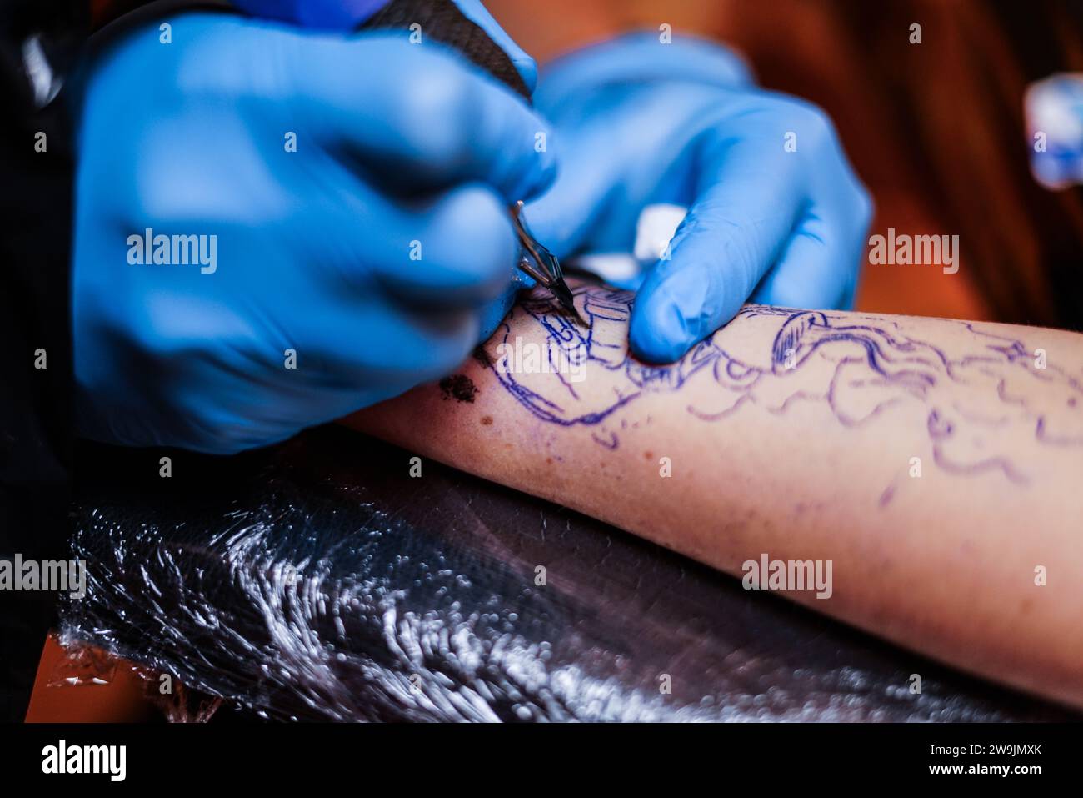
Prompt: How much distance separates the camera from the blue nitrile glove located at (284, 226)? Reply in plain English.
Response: The camera sees the blue nitrile glove located at (284, 226) at a depth of 20.5 centimeters.

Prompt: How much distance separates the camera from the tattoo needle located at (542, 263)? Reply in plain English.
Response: The camera sees the tattoo needle located at (542, 263) at a depth of 26.1 centimeters.

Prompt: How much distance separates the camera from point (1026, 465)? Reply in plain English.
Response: The camera sees point (1026, 465) at a depth of 21.5 centimeters.

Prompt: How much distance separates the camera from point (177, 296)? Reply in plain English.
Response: The camera sees point (177, 296) at a depth of 21.1 centimeters.

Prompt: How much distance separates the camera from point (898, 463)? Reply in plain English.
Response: The camera sees point (898, 463) at a depth of 22.2 centimeters.

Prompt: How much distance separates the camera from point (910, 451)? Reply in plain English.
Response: The camera sees point (910, 451) at a depth of 22.3 centimeters.

